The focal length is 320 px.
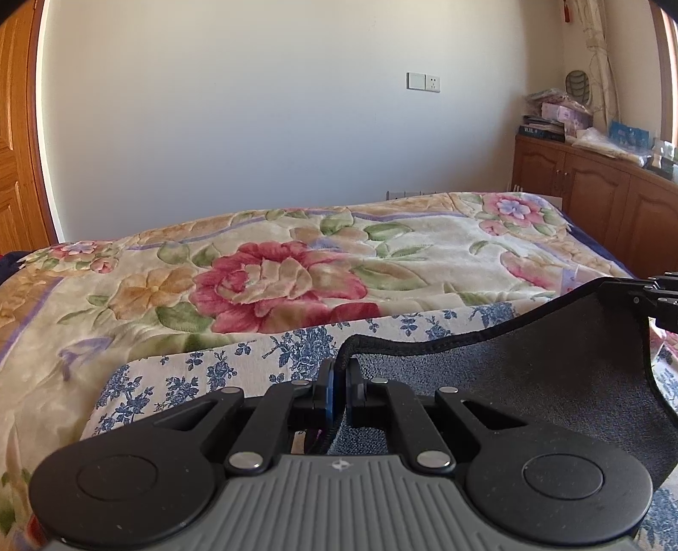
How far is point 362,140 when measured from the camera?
4.547 ft

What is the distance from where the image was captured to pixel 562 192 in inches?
48.24

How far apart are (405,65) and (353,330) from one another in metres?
1.418

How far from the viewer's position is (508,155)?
1525 millimetres

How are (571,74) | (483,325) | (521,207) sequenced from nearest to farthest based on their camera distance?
1. (483,325)
2. (521,207)
3. (571,74)

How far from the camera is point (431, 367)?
18.1 centimetres

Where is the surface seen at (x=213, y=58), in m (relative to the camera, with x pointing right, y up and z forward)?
(-0.547, 0.960, 1.072)

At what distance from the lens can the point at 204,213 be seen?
1395 millimetres

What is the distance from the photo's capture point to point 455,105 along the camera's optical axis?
53.75 inches

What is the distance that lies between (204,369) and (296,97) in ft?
4.266

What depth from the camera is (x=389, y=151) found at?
143.3 cm

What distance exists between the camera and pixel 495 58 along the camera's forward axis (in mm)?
1251

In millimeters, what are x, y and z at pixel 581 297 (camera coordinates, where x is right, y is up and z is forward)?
(202, -15, 207)

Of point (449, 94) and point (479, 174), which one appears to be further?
point (479, 174)

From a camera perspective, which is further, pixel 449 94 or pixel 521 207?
pixel 449 94

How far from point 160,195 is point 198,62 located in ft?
2.132

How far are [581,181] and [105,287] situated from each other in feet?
5.592

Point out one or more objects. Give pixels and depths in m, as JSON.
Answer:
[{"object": "floral bedspread", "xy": [275, 278], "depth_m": 0.492}, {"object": "towel", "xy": [530, 381], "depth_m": 0.178}, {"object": "blue-flowered white cloth", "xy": [237, 364], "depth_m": 0.294}, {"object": "wooden cabinet", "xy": [595, 202], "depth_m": 1.026}]
